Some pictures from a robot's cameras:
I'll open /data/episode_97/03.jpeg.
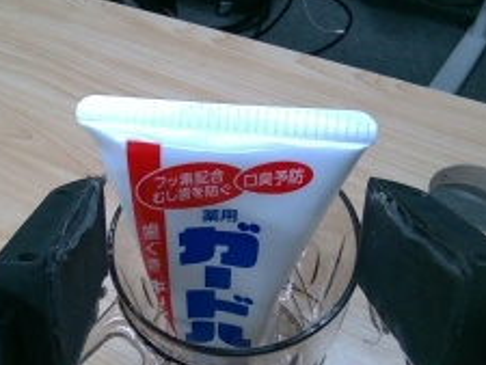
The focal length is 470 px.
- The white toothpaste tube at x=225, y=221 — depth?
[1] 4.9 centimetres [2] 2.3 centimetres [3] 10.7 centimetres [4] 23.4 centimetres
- [3] 10.7 centimetres
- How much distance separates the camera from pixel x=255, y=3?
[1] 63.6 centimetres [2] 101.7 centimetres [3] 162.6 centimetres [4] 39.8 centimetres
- [3] 162.6 centimetres
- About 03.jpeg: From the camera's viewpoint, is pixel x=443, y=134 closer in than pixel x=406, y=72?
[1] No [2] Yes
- [2] Yes
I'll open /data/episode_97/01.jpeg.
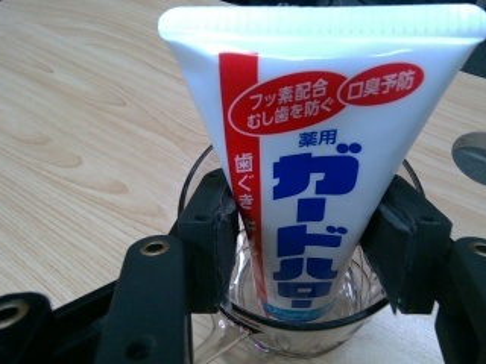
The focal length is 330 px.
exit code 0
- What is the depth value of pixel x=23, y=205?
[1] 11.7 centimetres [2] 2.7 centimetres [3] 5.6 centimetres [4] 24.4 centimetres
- [4] 24.4 centimetres
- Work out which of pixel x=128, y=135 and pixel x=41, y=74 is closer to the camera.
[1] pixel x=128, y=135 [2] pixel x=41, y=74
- [1] pixel x=128, y=135
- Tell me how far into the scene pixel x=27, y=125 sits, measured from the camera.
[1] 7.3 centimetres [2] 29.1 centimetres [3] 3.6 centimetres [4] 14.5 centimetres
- [2] 29.1 centimetres
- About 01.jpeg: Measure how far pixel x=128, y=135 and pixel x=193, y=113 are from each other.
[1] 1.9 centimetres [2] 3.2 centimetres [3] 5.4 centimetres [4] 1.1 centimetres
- [3] 5.4 centimetres
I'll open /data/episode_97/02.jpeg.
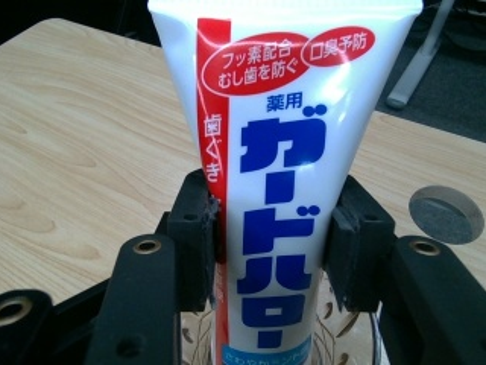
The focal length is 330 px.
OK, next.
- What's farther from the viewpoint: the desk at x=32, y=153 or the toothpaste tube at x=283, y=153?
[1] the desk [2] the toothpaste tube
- [1] the desk
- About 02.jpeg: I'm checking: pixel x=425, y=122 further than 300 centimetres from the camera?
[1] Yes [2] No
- [2] No
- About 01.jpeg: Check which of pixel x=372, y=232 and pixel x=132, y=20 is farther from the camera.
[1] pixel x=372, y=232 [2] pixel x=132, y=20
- [2] pixel x=132, y=20
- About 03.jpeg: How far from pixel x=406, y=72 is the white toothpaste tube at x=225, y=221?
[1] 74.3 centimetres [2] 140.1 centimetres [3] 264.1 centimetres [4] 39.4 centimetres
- [2] 140.1 centimetres
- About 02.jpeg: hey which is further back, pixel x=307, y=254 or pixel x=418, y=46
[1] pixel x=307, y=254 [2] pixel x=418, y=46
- [2] pixel x=418, y=46
